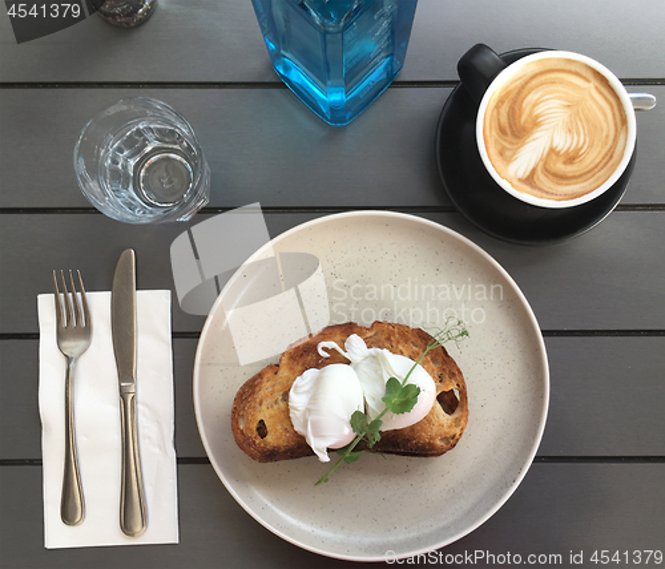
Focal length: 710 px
camera to the white ceramic plate distance pls
[cm]
=> approx. 53.3 cm
Along the viewing direction, how far away is the silver fork in cm?
=> approx. 54.3 cm
Say the depth of the black saucer. [cm]
=> approx. 51.7 cm
depth of the silver knife
[cm]
=> approx. 53.8 cm
What's the distance from my viewpoint to the white paper napkin in cm?
=> approx. 54.2 cm
Give me the range from the camera to the slice of toast. [cm]
=> approx. 51.4 cm
How far is the surface at (285, 419) from me, looking through this camera in cm?
=> approx. 50.5 cm
Is the surface at (548, 144) less than 80 cm from the camera?
=> yes
